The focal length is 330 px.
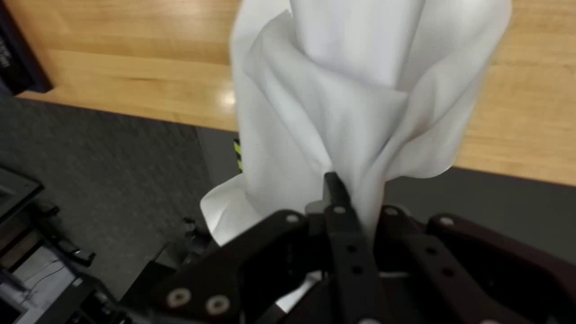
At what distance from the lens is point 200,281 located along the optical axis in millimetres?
88

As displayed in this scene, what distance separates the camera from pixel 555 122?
29.9 centimetres

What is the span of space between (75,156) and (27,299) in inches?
93.88

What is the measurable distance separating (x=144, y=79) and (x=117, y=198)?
243.2 centimetres

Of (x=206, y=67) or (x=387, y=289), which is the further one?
(x=206, y=67)

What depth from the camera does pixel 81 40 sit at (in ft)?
1.403

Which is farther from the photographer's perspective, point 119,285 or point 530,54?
point 119,285

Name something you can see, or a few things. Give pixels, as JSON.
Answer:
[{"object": "towel", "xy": [324, 112]}]

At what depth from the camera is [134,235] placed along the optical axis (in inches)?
115.05

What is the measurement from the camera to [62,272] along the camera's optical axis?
12.957 feet

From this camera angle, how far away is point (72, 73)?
1.566 ft

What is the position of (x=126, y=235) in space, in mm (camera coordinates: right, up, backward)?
(-1464, -650, -2968)

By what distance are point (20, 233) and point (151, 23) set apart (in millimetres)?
4129

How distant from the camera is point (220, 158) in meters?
1.812

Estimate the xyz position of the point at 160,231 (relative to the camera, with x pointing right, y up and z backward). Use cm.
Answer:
(-104.7, -56.3, -268.7)

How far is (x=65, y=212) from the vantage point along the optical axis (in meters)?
3.115

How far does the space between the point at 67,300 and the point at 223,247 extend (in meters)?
4.836

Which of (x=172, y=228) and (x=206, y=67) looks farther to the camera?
(x=172, y=228)
